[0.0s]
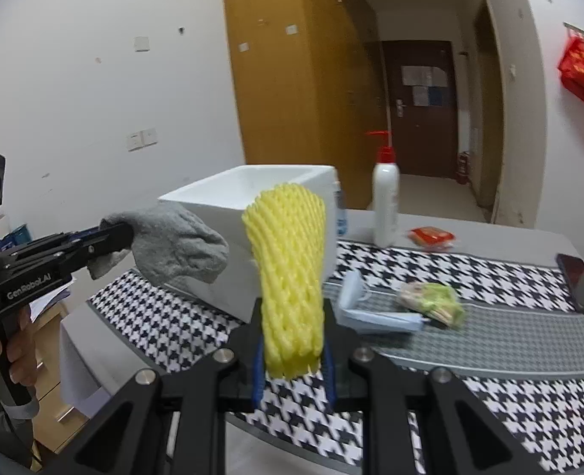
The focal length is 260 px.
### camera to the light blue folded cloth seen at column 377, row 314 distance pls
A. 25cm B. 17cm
A.

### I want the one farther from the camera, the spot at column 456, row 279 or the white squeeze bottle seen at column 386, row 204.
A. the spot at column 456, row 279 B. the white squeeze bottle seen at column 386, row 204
B.

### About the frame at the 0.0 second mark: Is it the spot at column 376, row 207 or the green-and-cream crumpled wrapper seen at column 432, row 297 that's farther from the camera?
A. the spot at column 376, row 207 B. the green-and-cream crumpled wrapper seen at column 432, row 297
A.

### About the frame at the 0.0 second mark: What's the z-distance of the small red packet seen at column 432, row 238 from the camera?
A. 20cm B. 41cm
B.

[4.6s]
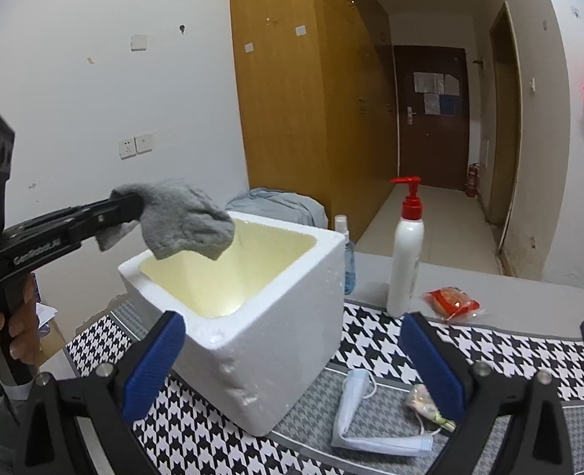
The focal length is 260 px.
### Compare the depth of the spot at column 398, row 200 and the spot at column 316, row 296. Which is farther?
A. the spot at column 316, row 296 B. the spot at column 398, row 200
B.

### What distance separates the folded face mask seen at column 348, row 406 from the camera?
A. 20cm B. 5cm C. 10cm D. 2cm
A.

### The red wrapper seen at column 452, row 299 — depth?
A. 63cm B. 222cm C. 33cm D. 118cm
C.

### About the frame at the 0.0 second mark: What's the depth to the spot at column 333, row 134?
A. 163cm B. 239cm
A.

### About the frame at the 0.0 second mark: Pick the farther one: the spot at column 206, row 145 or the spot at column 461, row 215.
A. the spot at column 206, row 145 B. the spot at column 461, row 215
B.

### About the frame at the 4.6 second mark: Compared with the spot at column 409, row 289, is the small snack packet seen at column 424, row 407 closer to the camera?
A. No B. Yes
B.

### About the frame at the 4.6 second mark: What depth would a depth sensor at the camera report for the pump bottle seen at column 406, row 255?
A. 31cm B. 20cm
A.

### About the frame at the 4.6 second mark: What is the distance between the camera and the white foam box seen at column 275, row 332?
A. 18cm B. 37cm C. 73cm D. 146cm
A.

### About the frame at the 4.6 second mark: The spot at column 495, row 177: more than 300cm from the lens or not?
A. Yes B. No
B.

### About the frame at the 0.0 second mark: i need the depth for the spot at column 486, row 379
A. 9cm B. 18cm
B.

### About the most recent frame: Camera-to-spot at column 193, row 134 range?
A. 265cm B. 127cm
B.

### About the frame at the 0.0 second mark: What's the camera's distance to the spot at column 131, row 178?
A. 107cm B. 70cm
A.

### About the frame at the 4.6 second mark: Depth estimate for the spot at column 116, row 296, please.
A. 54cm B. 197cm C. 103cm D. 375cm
C.

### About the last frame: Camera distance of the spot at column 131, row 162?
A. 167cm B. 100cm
B.

